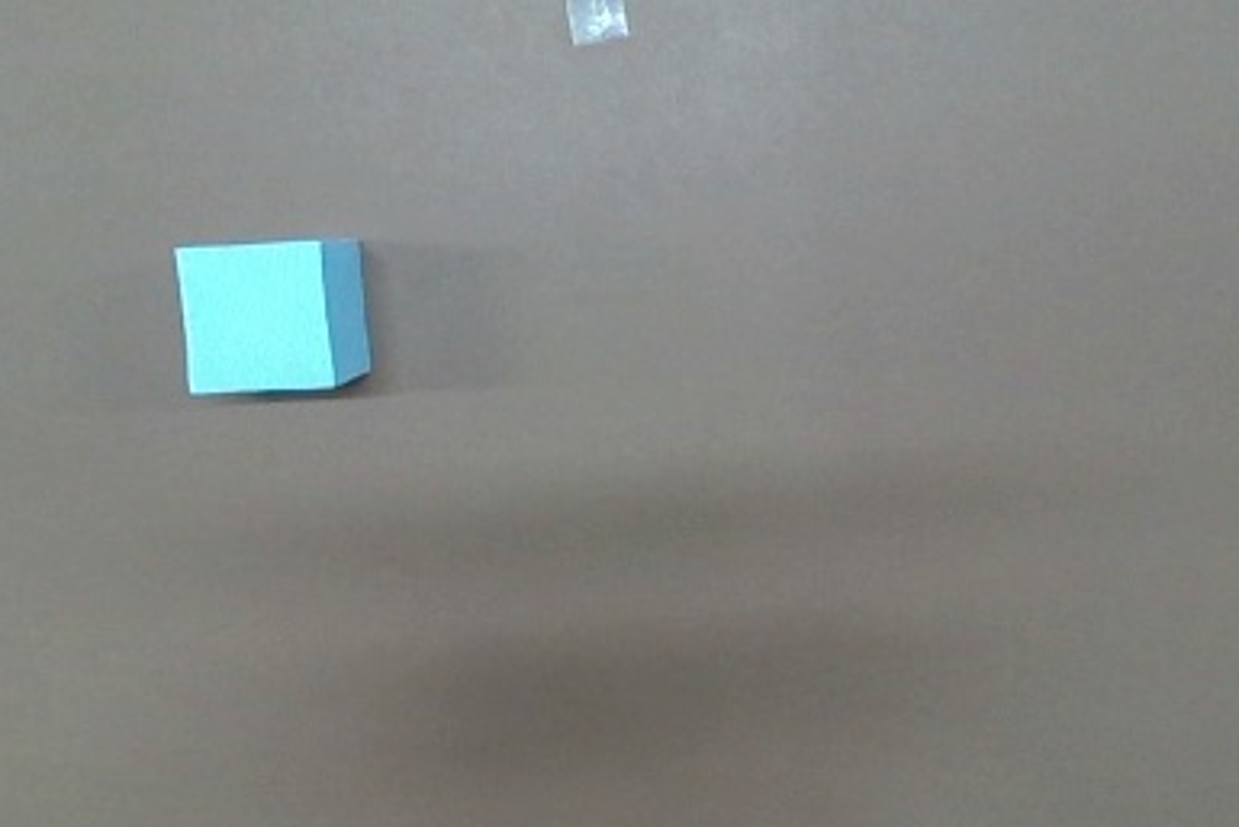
how wide would u say the small matte sky-blue cube is
=> Around 7.4 centimeters
The small matte sky-blue cube — depth?
=> Around 50.3 centimeters
